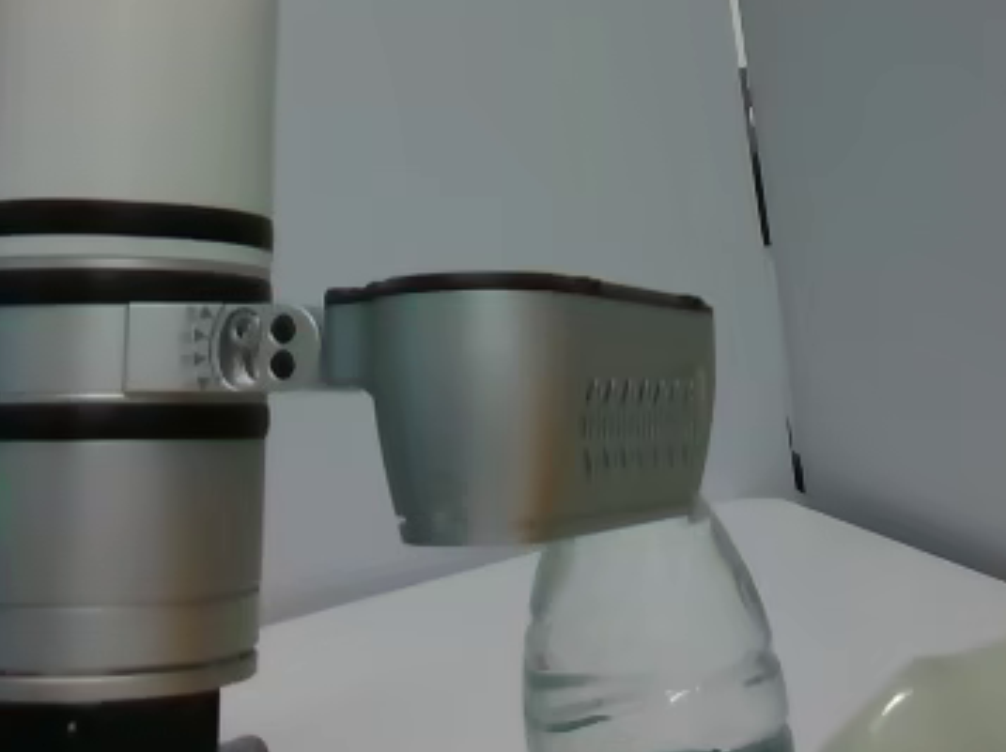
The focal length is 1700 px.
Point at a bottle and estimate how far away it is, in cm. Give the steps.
Position in the image: (657, 691)
Edge pixels: (524, 687), (780, 664)
Span in the image = √((780 - 524)² + (687 - 664)²) = 257 px
Real span ≈ 5.7 cm
Distance from the camera = focal length × real span / span in the image = 1700 × 5.7 / 257 = 37.7 cm
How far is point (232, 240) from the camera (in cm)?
32.2
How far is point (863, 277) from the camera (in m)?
0.825
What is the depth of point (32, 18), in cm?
31.8
